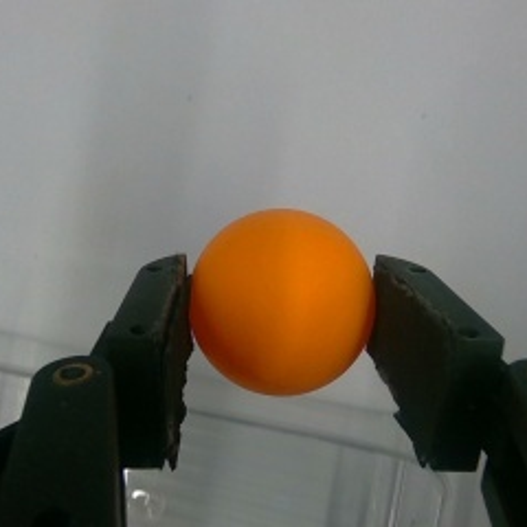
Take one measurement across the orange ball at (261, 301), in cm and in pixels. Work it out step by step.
Actual size ≈ 3.4 cm
Endpoints: (192, 301), (374, 301)
Apparent size = 374 − 192 = 182 px
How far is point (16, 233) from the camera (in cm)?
28.7
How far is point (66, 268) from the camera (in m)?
0.281
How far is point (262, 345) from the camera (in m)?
0.080
